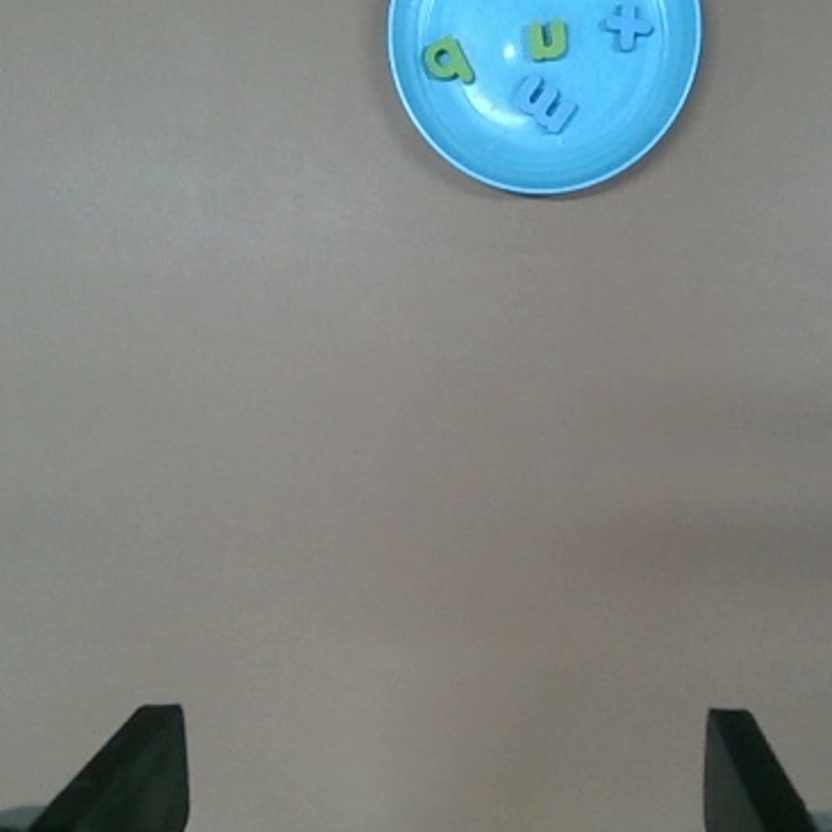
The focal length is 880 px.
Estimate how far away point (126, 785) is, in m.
0.13
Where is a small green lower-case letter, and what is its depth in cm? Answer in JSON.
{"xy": [444, 57], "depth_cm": 57.6}
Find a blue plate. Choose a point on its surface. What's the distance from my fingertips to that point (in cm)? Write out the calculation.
Where the fingertips would meet: pixel (445, 758), depth ≈ 16.4 cm
Blue plate: pixel (546, 1), depth ≈ 57.5 cm
Forward = object depth - fingertip depth = 57.5 - 16.4 = 41.1 cm
Right of the fingertips ≈ 4.1 cm
Down from the fingertips ≈ -34.1 cm
Distance = √(forward² + right² + down²) = √(41.1² + 4.1² + (-34.1)²) = 53.6 cm
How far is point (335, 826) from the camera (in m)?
0.68
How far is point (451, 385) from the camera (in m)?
0.62
